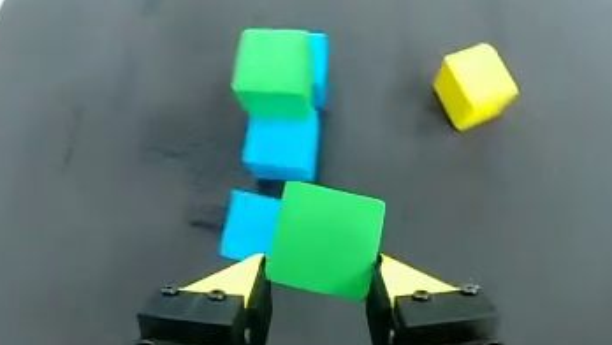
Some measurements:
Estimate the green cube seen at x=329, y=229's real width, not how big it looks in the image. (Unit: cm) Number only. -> 3.0
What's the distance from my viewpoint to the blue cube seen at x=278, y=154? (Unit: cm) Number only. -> 16.9
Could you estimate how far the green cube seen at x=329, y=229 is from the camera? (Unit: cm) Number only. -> 10.5
